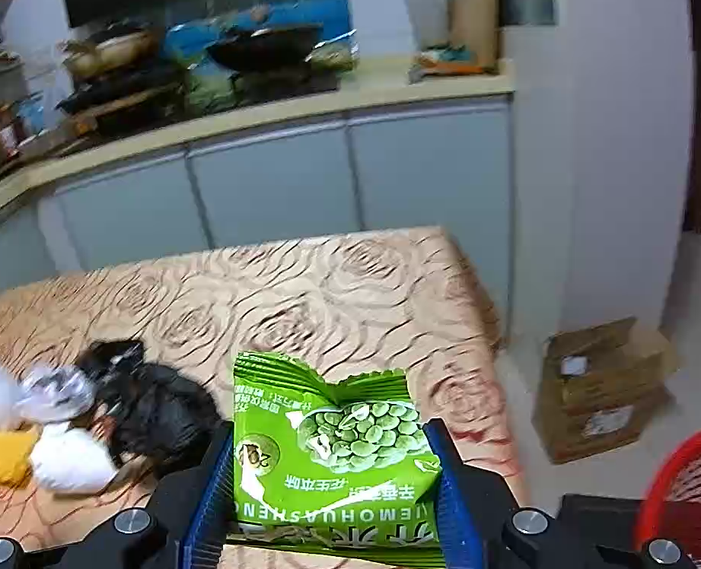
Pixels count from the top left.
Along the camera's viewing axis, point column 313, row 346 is 370 millimetres out.
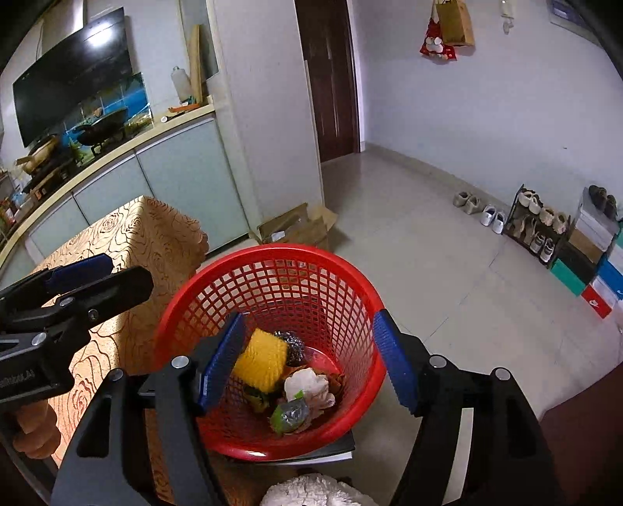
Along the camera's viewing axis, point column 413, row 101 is 1412 millimetres out.
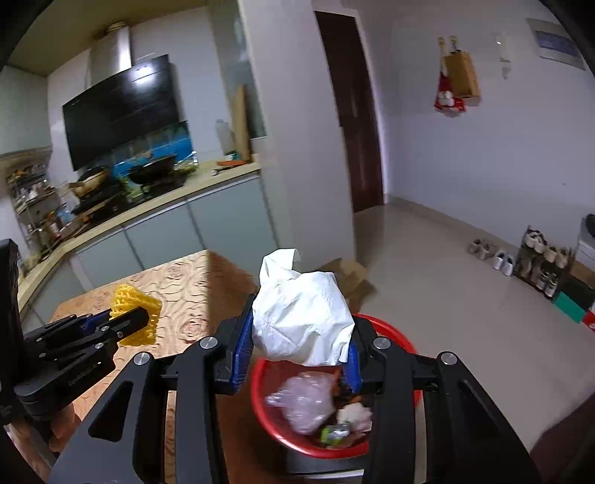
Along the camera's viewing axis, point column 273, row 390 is 260 millimetres out.
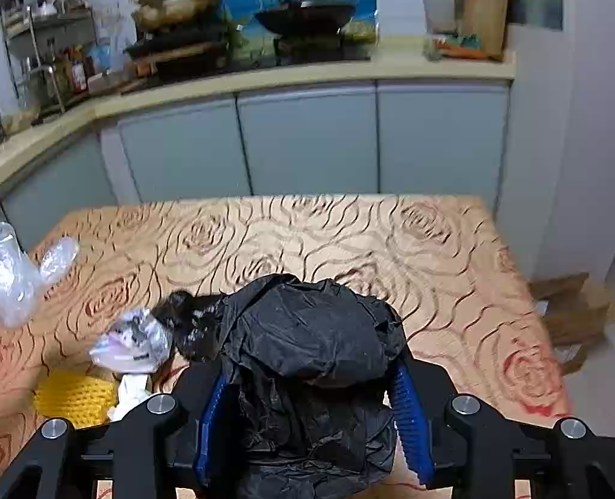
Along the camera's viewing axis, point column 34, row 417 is 230 millimetres out.
